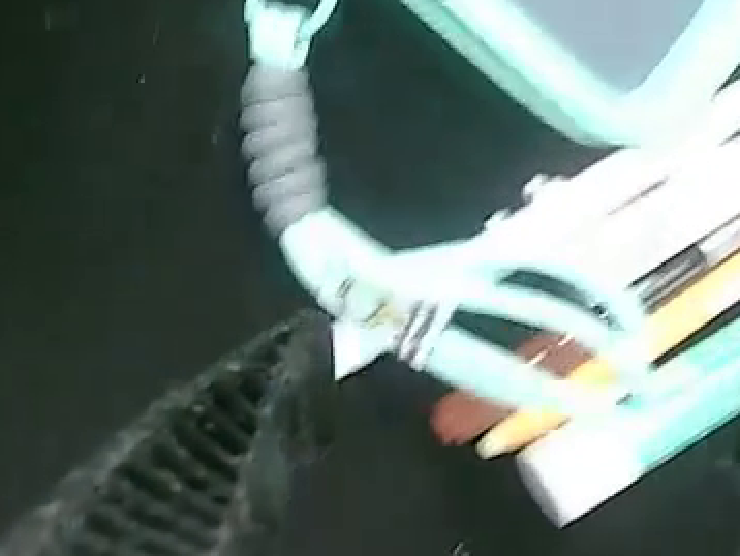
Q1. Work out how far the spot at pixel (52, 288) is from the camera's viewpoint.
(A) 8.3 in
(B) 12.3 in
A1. (A) 8.3 in

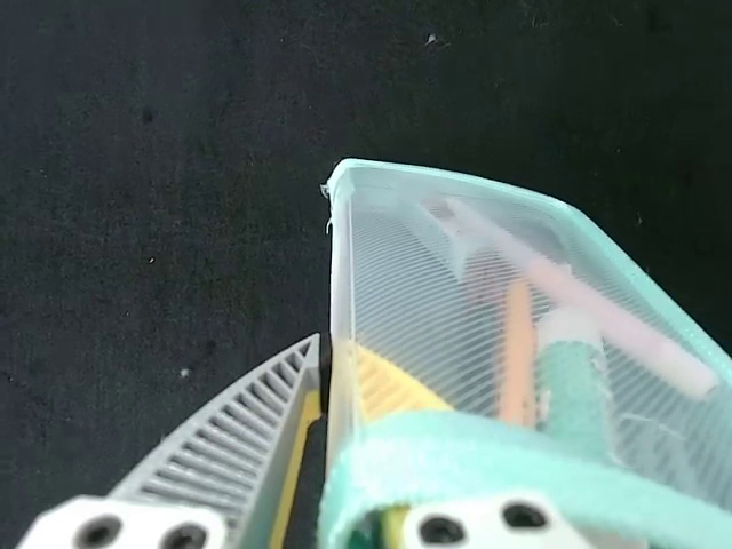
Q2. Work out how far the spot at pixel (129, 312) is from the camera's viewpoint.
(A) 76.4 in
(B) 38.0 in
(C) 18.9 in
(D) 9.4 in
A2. (D) 9.4 in

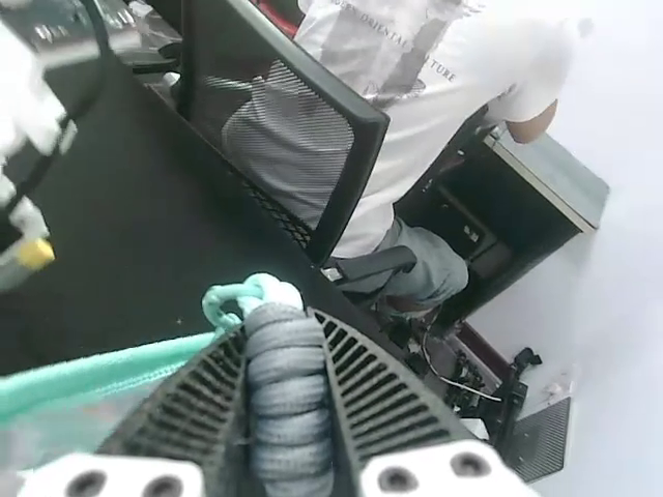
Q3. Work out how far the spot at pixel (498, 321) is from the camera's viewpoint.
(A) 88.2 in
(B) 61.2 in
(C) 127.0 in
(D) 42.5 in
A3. (B) 61.2 in

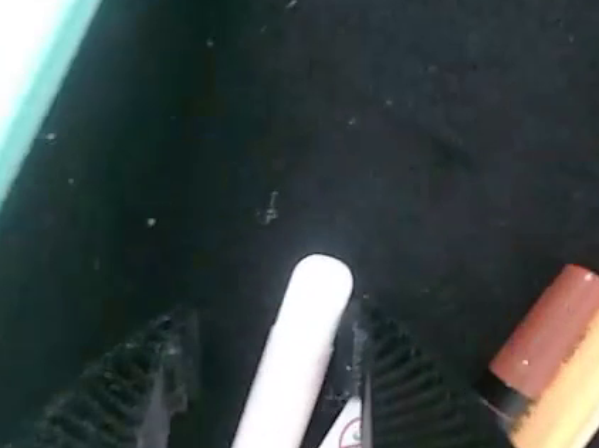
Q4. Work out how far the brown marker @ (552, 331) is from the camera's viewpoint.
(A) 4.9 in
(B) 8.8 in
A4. (A) 4.9 in

